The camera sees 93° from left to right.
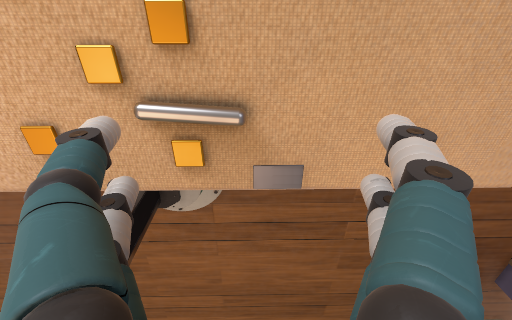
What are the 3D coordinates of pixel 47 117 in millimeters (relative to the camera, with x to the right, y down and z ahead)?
(-253, -52, 295)

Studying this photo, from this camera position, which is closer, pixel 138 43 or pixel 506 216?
pixel 138 43

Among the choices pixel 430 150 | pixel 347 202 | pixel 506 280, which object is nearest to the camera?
pixel 430 150

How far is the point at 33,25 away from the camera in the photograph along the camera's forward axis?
0.807ft

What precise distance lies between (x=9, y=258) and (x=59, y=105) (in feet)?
6.140

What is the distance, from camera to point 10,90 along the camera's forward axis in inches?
10.94

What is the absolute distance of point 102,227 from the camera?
61 millimetres

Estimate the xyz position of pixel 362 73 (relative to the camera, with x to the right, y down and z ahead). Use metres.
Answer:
(0.121, -0.098, 0.275)

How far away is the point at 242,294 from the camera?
67.45 inches

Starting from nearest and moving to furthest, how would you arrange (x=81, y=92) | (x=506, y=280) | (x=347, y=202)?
1. (x=81, y=92)
2. (x=347, y=202)
3. (x=506, y=280)

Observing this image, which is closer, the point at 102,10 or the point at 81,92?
the point at 102,10

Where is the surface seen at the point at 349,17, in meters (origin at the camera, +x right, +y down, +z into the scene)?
(0.095, -0.145, 0.247)

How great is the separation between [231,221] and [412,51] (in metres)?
1.229

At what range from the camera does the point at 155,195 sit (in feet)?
3.335

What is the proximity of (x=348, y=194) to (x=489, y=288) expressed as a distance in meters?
1.455

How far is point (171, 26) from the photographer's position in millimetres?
243

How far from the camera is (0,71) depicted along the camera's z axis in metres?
0.267

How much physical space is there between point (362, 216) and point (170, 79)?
1.349m

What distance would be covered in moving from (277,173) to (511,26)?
0.975 feet

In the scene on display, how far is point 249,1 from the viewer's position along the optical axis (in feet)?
0.783

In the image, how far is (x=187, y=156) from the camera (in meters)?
0.318

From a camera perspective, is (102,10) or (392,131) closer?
(392,131)

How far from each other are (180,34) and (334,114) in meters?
0.195
